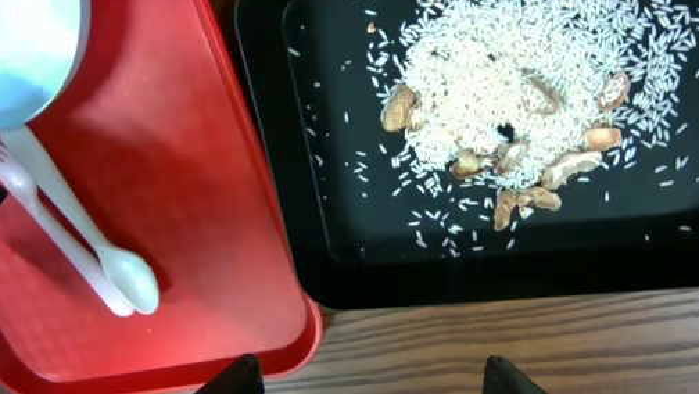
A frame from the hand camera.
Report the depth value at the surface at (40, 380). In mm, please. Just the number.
386
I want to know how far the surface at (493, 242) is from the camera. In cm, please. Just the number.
27
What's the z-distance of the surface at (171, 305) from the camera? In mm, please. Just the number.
335
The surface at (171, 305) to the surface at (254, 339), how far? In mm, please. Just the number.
66
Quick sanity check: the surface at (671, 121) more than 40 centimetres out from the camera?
no
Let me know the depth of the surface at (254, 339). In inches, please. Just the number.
13
